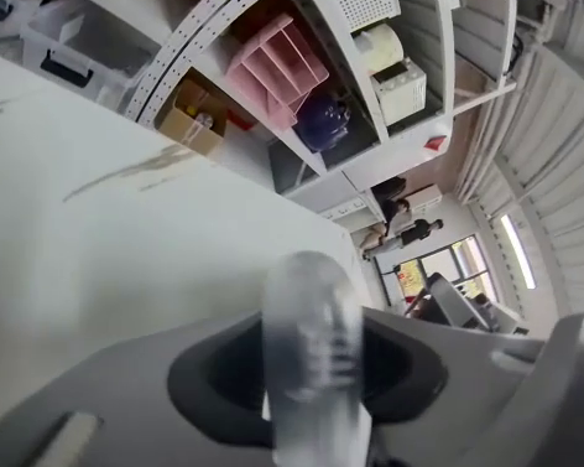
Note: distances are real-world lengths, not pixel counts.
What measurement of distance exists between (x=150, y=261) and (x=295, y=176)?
1295 mm

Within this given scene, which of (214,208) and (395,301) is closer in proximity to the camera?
(214,208)

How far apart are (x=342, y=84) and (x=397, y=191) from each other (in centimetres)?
182.2

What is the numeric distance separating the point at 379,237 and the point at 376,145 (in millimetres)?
2459

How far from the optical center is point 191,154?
0.449 ft

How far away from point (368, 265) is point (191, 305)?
13.001 ft

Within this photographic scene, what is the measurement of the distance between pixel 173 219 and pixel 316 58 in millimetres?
860

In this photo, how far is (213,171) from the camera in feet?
0.504

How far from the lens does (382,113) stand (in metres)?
0.779

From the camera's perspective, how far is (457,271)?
3580 mm

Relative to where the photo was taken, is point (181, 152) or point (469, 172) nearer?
point (181, 152)

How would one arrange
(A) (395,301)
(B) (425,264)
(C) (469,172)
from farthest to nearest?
(B) (425,264) > (A) (395,301) > (C) (469,172)

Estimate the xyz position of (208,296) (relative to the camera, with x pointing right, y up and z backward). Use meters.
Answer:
(-0.052, -0.040, -0.109)

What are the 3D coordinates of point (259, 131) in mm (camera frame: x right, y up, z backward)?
(-266, 800, -1336)

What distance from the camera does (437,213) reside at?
380.1 cm

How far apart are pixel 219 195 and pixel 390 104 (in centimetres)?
97.4

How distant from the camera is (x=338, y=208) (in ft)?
6.028

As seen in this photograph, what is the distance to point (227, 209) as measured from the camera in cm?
15.2

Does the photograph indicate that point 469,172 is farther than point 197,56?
Yes

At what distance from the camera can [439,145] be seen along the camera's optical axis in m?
1.038

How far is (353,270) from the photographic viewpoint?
367 millimetres

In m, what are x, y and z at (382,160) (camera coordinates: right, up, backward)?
(0.638, 0.508, -1.158)

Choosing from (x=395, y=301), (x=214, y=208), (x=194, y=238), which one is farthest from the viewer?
(x=395, y=301)
